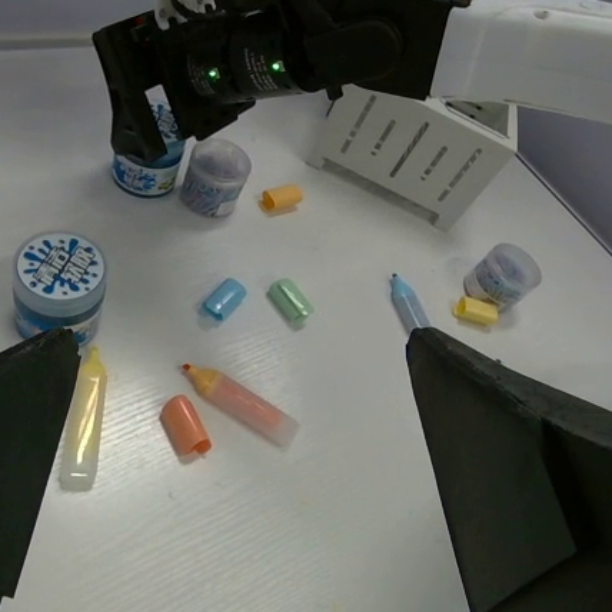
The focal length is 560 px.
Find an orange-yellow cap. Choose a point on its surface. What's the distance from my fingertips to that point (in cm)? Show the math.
Where the fingertips would meet: at (240, 337), depth ≈ 14.9 cm
Orange-yellow cap: at (183, 426), depth ≈ 40.2 cm
Ahead = object depth - fingertip depth = 40.2 - 14.9 = 25.3 cm
Right of the fingertips ≈ -5.1 cm
Down from the fingertips ≈ 9.2 cm
Distance = √(ahead² + right² + down²) = √(25.3² + (-5.1)² + 9.2²) = 27.4 cm
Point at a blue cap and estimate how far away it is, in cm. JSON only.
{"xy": [228, 296], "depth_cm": 48.4}
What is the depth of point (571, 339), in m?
0.618
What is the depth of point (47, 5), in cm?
63.7
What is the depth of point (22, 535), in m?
0.118
